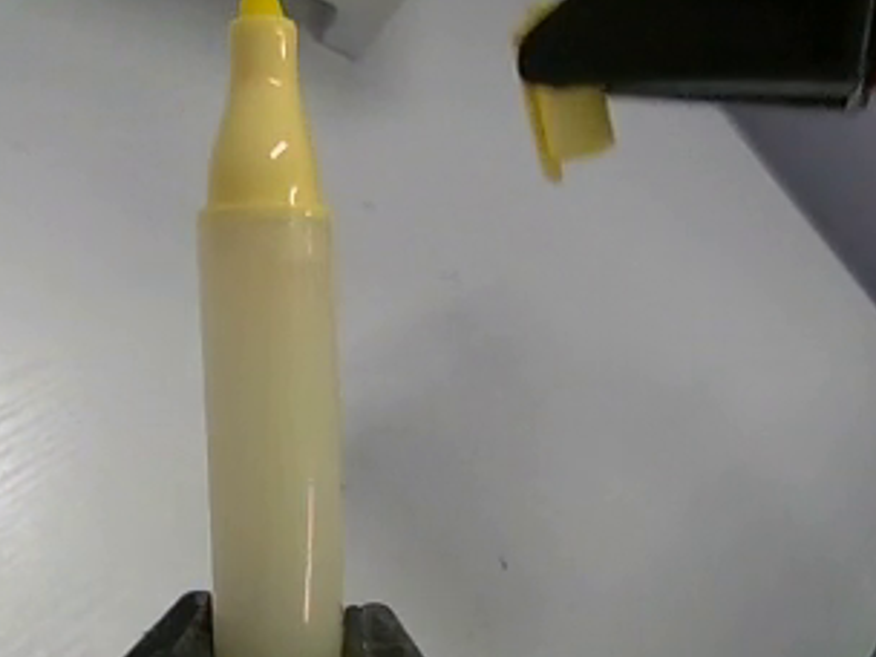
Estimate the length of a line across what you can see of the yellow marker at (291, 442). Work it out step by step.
True size ≈ 1.5 cm
Edges: (209, 446), (339, 441)
Size in the image = √((339 − 209)² + (446 − 441)²) = 130 px
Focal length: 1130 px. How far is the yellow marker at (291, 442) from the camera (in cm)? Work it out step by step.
Depth = focal length × true size ÷ size in the image = 1130 × 1.5 ÷ 130 = 13.0 cm
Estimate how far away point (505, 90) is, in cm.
52.9
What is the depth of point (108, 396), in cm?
33.8
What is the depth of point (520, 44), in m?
0.278
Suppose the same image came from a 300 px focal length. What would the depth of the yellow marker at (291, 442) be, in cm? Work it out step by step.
Depth = focal length × true size ÷ size in the image = 300 × 1.5 ÷ 130 = 3.5 cm
